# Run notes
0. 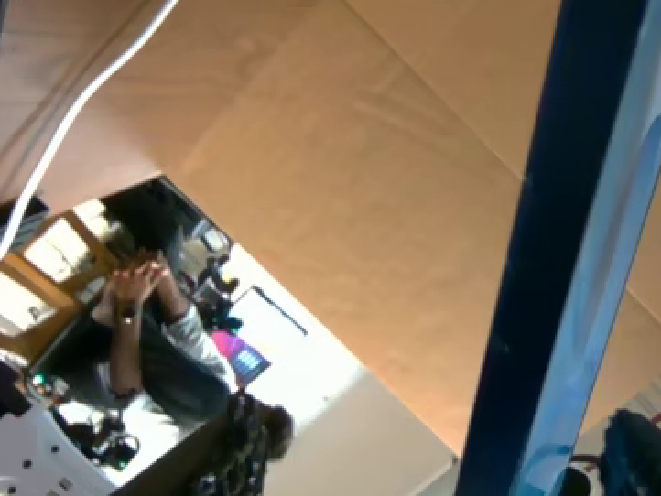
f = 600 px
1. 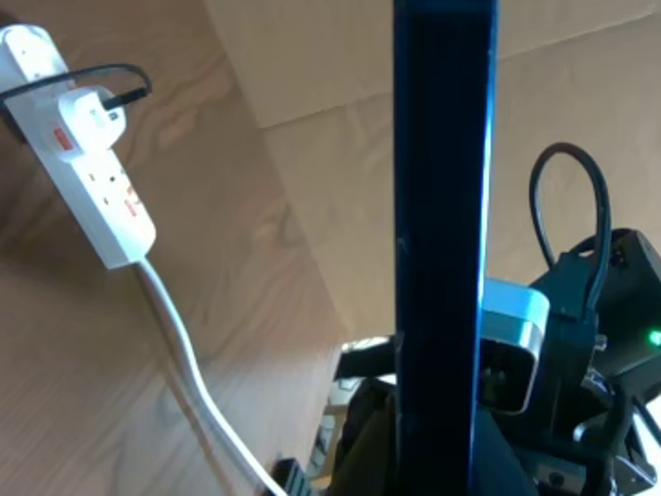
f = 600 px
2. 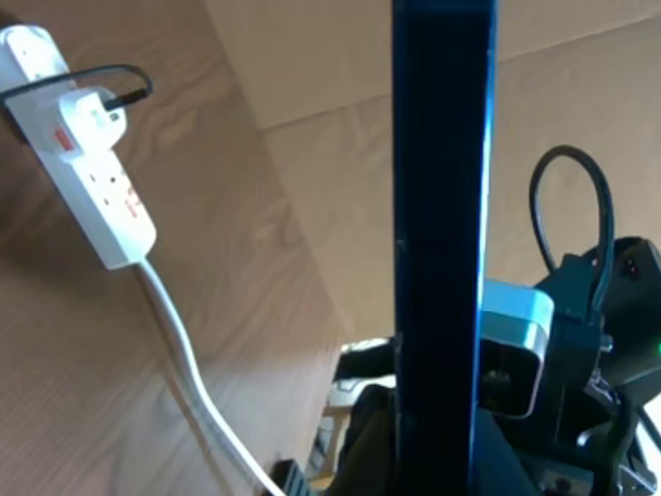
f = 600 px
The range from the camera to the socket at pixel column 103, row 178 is 21.5 inches.
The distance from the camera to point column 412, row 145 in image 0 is 35.5 inches.
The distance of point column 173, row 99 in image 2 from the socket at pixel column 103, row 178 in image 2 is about 8.8 inches.
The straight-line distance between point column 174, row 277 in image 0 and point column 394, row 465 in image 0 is 93.6 inches.
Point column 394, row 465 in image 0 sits 157.6 inches from the camera.
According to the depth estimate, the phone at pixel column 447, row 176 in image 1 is 2.3 inches from the camera.
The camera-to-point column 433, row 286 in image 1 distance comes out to 2.5 inches.
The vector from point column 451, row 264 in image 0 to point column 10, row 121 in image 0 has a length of 24.3 inches.
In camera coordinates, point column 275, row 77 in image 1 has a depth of 35.6 inches.
